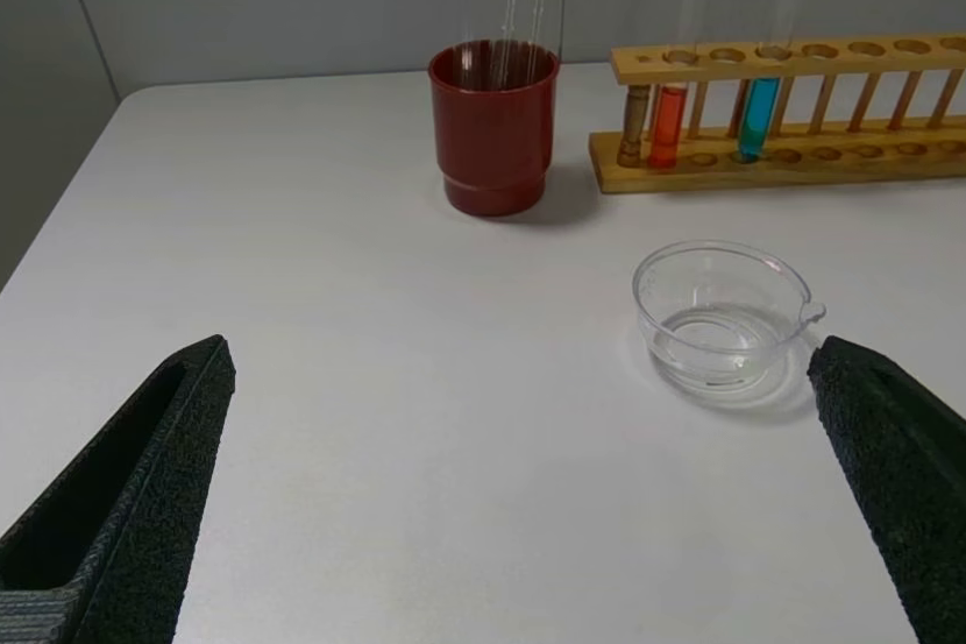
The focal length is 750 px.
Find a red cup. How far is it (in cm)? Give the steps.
Location: (499, 163)
Opposite edges: (494, 41), (494, 216)
Size in the image = 216 - 41 = 175 px
True size: about 11.1 cm
Depth = focal length * true size / size in the image = 750 * 11.1 / 175 = 47.6 cm
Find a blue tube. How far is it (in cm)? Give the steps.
Location: (764, 87)
Opposite edges: (747, 162), (765, 79)
Size in the image = sqrt((765 - 747)^2 + (162 - 79)^2) = 85 px
True size: about 5.8 cm
Depth = focal length * true size / size in the image = 750 * 5.8 / 85 = 51.2 cm
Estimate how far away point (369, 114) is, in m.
0.62
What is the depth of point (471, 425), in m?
0.38
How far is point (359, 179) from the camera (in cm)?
54.6
